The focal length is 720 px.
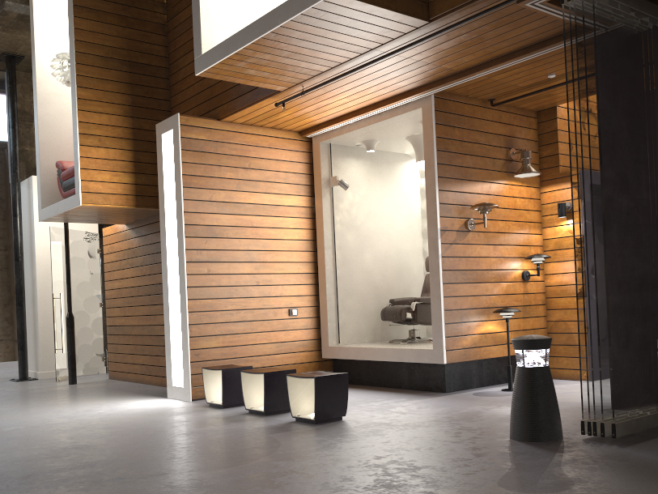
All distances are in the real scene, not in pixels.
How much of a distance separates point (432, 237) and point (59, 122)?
5.45m

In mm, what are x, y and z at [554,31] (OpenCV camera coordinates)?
(1810, -1716, 5849)

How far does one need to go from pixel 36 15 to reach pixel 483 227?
6.45 metres

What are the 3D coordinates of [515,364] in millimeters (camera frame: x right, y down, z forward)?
(2103, 1329, 7989)

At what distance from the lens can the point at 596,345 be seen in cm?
466

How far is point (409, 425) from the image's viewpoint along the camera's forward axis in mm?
5457

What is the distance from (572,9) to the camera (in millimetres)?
4856

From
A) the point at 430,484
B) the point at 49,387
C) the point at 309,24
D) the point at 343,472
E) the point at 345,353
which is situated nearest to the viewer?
the point at 430,484

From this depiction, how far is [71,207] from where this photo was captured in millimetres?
8488

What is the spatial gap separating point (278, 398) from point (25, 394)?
14.3 feet

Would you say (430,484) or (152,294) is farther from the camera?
(152,294)

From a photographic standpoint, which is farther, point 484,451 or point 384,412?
point 384,412

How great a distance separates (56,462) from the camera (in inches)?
184

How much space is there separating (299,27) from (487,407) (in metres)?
3.51

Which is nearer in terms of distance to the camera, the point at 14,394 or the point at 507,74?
the point at 507,74

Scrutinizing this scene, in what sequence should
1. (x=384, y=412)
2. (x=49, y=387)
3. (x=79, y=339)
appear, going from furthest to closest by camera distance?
(x=79, y=339) > (x=49, y=387) > (x=384, y=412)

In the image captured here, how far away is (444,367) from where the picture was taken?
7300 millimetres

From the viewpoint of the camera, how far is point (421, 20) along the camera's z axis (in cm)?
551

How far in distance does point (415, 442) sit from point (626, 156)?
238cm

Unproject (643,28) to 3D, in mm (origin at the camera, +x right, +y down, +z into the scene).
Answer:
(2194, -1515, 5077)

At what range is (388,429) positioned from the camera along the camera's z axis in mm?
5327

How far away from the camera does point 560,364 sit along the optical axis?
26.2ft

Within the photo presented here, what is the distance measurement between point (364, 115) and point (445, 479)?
4.93 meters
